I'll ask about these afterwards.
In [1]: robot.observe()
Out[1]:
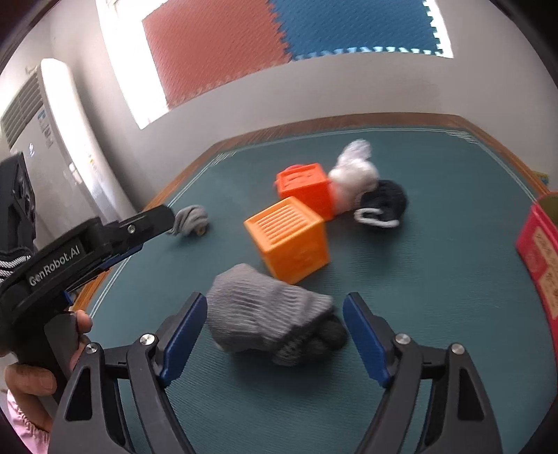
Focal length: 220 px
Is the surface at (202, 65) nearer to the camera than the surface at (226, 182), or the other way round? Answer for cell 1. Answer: The surface at (226, 182)
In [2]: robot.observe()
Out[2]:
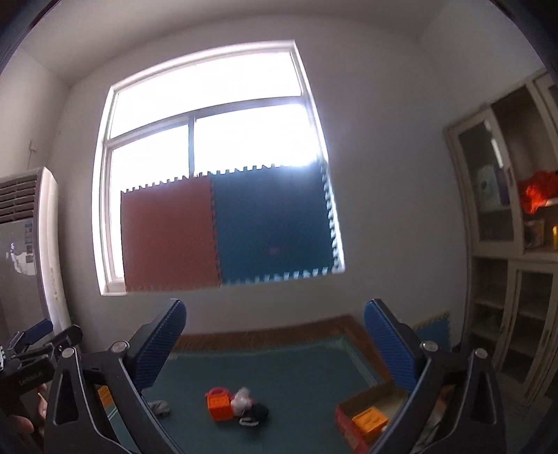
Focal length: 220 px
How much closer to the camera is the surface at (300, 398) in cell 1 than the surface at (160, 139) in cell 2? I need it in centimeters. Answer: 91.3 centimeters
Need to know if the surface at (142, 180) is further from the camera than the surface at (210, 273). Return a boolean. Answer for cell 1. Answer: True
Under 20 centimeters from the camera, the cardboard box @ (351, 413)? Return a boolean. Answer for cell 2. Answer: False
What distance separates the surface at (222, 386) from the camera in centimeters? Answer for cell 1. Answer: Roughly 12.2 centimeters
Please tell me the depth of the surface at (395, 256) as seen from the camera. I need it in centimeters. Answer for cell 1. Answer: Roughly 15.6 centimeters
